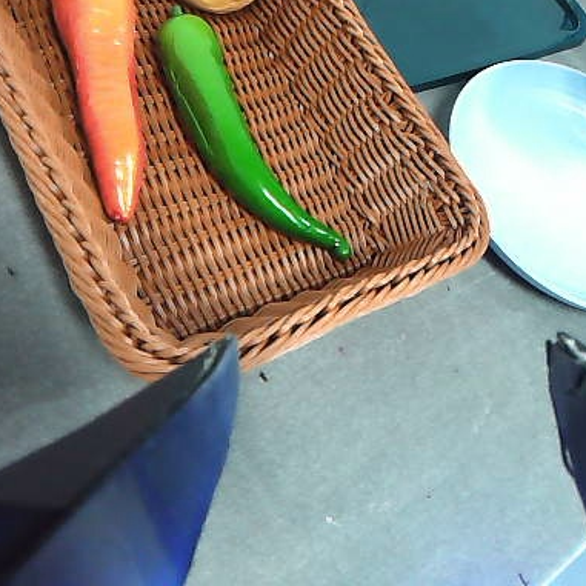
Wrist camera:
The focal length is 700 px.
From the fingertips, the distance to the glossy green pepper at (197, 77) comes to 10.4 inches.
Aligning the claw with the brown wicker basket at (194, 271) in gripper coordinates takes 3.8 inches to the left and 2.8 inches down.
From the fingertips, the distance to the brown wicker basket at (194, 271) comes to 8.9 inches.
